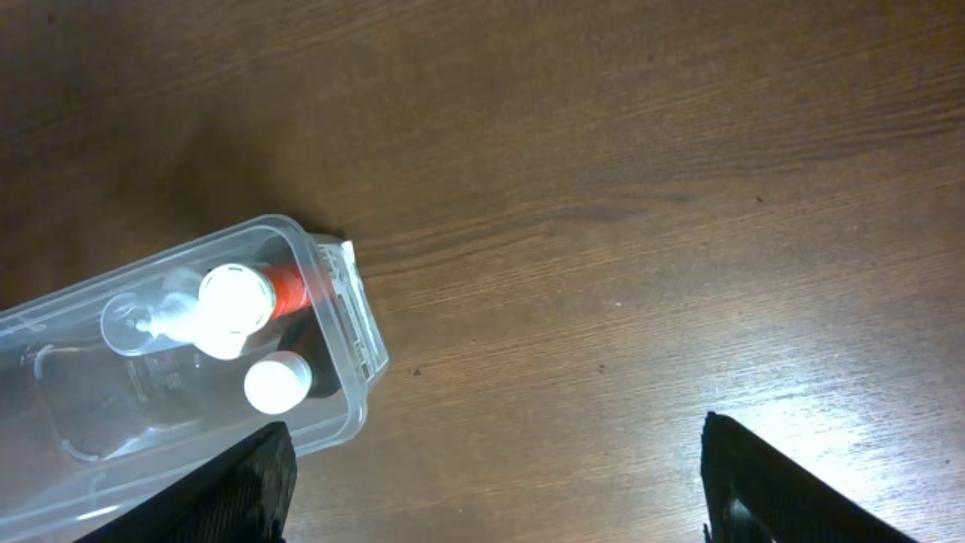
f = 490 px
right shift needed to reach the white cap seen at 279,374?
nope
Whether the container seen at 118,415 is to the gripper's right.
nope
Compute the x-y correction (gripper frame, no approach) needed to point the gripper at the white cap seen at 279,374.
104 millimeters to the left, 85 millimeters down
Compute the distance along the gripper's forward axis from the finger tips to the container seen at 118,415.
about 235 millimeters
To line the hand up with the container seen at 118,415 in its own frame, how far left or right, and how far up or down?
294 millimeters to the left, 200 millimeters down
